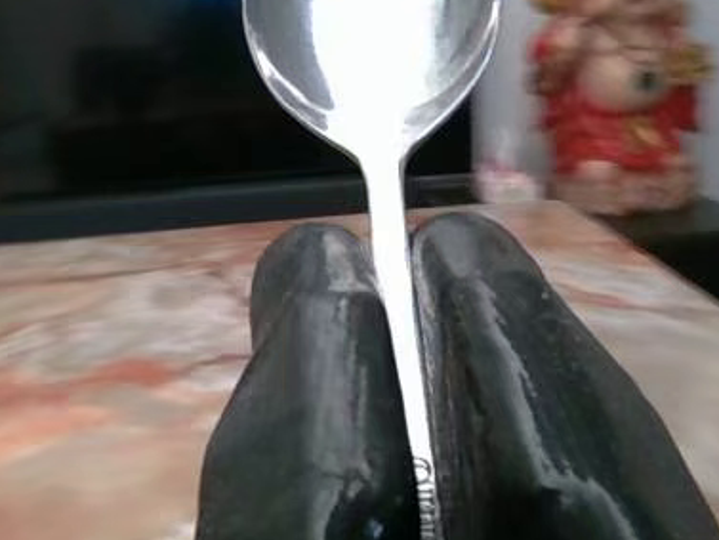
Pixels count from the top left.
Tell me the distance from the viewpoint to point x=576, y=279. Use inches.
25.5 inches
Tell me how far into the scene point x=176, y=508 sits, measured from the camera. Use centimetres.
36.9 centimetres
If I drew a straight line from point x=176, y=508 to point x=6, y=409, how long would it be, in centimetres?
17.5 centimetres
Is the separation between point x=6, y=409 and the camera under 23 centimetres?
no
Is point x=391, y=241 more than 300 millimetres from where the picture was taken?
no
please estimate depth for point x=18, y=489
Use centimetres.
39.0 centimetres
